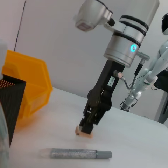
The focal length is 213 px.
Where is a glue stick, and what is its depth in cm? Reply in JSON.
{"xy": [77, 153], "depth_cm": 36.0}
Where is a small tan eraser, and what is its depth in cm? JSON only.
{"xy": [84, 134], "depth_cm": 43.4}
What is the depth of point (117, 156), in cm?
40.9
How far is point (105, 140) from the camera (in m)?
0.465
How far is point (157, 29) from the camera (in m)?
2.354
